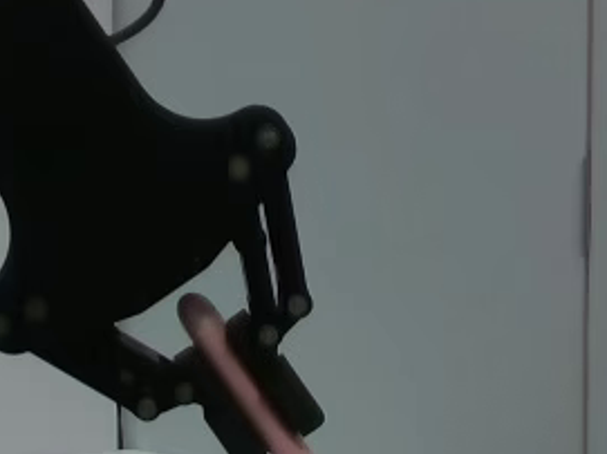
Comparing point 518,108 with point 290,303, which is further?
point 518,108

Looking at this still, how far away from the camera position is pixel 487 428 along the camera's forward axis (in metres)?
0.749

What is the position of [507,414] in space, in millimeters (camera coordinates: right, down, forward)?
(109, 102, 740)

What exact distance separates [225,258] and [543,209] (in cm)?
26.1

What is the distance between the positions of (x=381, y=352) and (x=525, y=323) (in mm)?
107

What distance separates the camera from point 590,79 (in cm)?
69.7

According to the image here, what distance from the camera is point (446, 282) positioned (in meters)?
0.768

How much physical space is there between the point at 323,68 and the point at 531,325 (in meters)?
0.214

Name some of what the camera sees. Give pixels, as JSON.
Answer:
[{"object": "slim pink-handled metal spoon", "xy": [278, 441]}]

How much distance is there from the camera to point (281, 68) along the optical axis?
86.3 cm

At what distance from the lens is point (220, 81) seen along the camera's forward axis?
35.67 inches

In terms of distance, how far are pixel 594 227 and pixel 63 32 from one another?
16.43 inches

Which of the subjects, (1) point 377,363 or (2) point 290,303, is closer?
(2) point 290,303

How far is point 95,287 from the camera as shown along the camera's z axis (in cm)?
35.0

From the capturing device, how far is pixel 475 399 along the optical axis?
29.74 inches

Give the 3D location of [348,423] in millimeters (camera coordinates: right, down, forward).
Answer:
(28, 121, 829)

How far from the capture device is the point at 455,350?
764 millimetres
